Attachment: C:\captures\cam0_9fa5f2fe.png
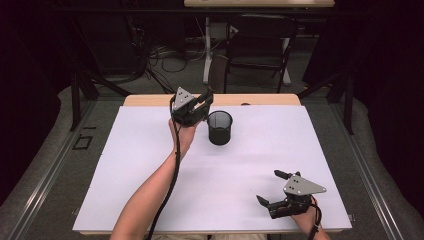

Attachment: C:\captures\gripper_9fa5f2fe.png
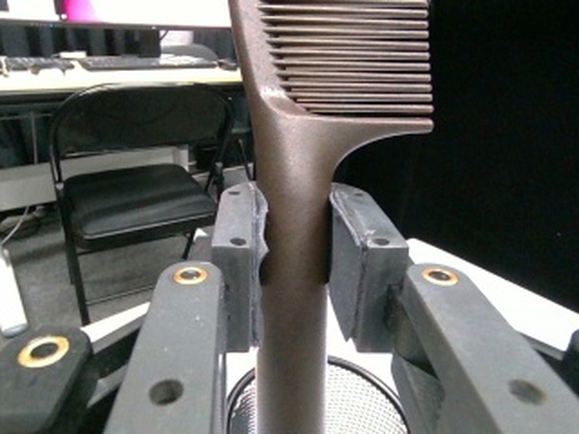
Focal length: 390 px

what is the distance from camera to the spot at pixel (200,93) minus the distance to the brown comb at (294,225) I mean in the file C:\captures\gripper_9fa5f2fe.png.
The spot at pixel (200,93) sits deeper in the scene than the brown comb at (294,225), by 79.9 cm.
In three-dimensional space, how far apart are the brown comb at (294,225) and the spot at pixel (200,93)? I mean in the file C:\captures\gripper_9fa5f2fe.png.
As the crow flies, the brown comb at (294,225) to the spot at pixel (200,93) is 87.5 cm.
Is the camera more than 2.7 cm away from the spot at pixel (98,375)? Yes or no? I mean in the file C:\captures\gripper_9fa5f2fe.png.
yes
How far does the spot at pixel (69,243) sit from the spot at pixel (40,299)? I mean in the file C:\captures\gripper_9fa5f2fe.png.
Measured point to point, the spot at pixel (40,299) and the spot at pixel (69,243) are 48.6 cm apart.
